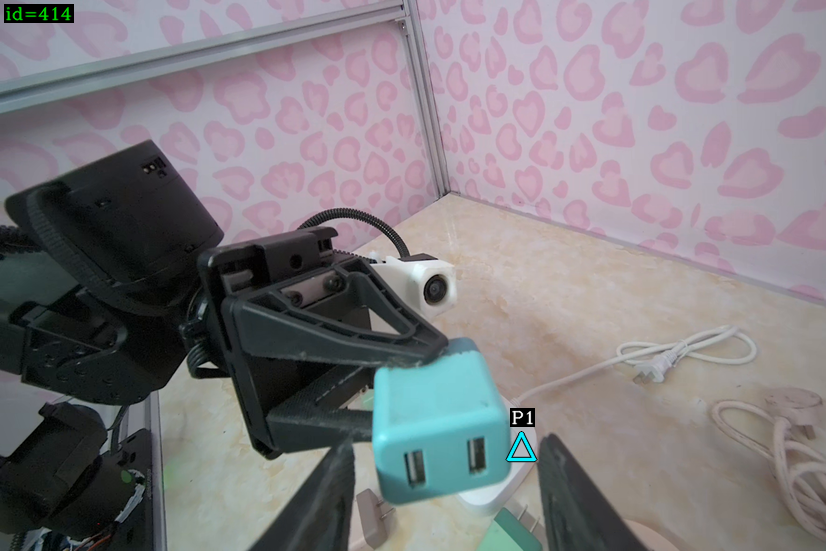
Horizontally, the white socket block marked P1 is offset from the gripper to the right.
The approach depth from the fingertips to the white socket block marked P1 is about 0.142 m.
